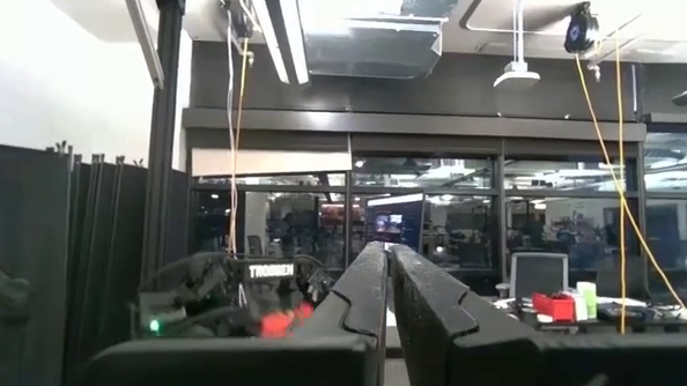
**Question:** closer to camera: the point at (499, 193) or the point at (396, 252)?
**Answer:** The point at (396, 252).

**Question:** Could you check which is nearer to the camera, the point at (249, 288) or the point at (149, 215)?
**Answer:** The point at (249, 288).

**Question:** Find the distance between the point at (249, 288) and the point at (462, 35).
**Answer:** 350.5 cm.

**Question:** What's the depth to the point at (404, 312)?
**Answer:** 8.9 cm.

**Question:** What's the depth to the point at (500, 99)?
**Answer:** 368.9 cm.

